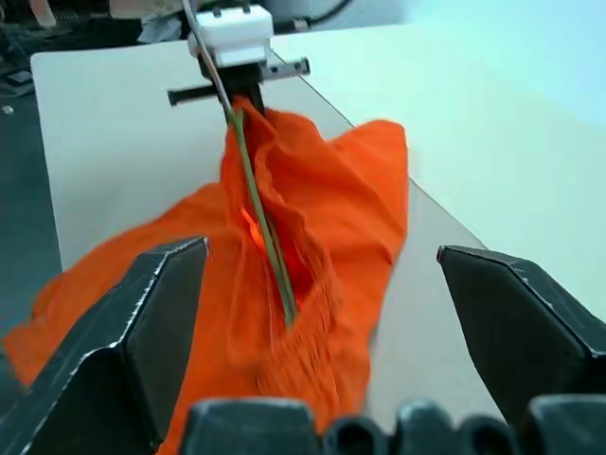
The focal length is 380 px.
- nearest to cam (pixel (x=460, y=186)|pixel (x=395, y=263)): Pixel (x=395, y=263)
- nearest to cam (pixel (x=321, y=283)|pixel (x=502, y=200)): Pixel (x=321, y=283)
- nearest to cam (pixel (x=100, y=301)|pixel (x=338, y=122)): Pixel (x=100, y=301)
